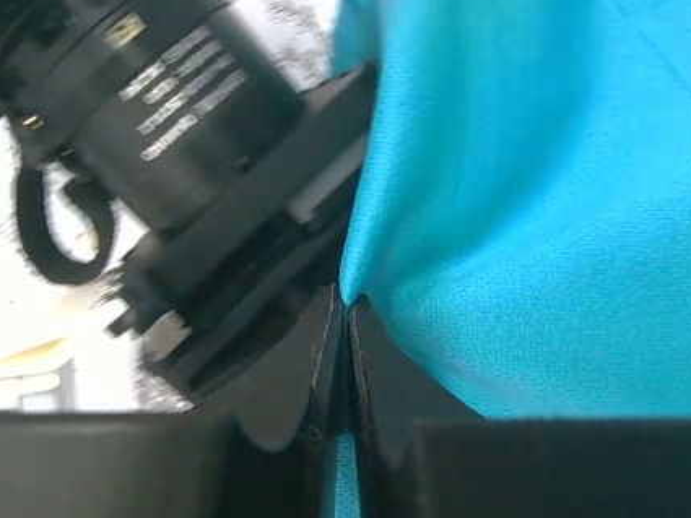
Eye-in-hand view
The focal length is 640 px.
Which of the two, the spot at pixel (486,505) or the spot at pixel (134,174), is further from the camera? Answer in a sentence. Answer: The spot at pixel (134,174) is the farther one.
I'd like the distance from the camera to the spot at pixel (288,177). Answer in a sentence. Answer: It's 147 mm away.
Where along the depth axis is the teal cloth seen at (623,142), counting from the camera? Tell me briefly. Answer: Roughly 179 mm.
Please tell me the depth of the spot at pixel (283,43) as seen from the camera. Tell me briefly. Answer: 238 mm, roughly.
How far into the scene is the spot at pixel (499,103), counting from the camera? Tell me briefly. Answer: About 171 mm from the camera.
